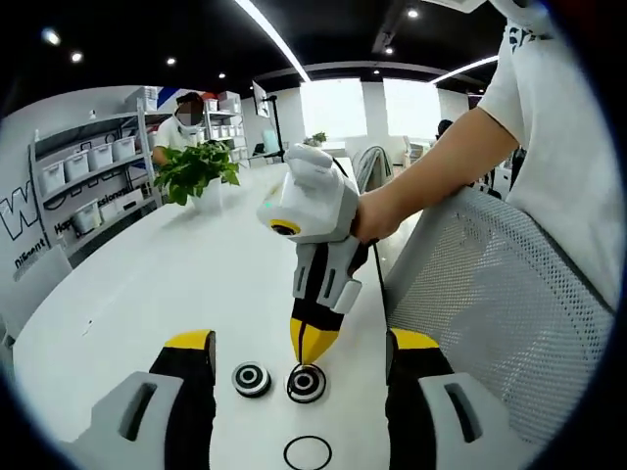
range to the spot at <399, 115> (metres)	4.618
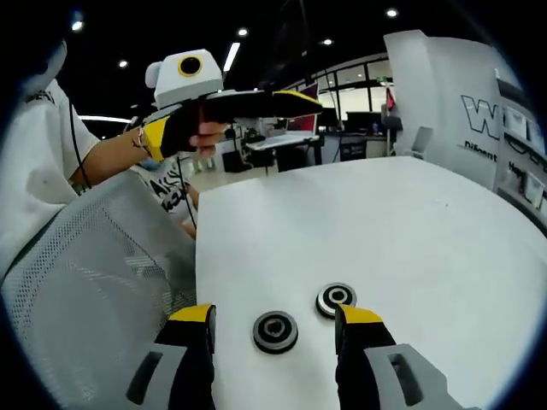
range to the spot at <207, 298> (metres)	0.200
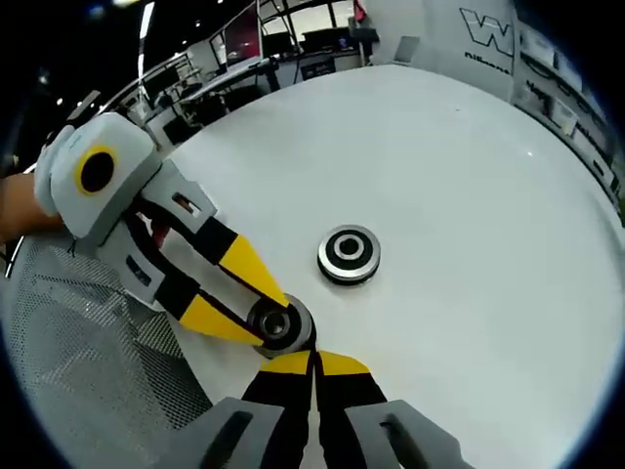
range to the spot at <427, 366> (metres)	0.101
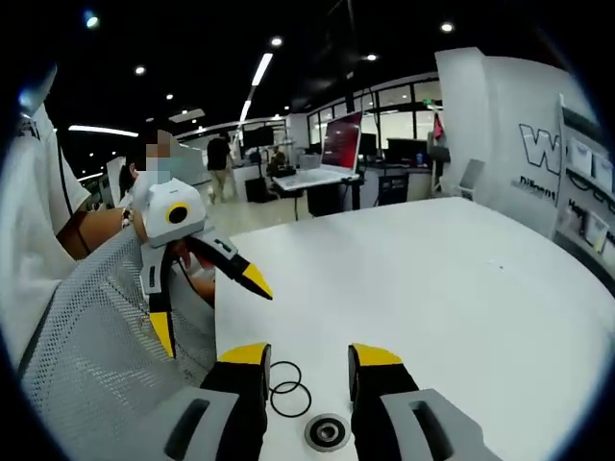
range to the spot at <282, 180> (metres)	0.789
